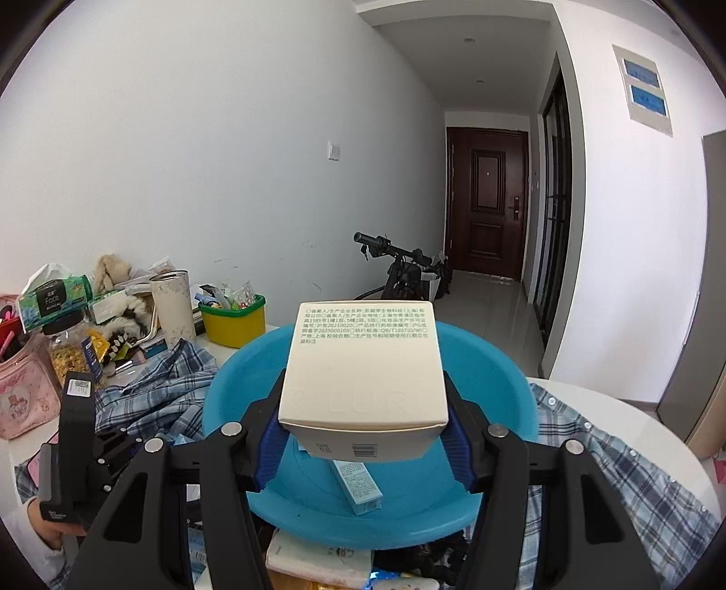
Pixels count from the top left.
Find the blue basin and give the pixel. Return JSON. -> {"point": [499, 377]}
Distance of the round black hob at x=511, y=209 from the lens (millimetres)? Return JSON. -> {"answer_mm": null}
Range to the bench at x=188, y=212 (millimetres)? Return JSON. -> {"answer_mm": null}
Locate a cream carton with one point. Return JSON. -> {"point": [363, 381]}
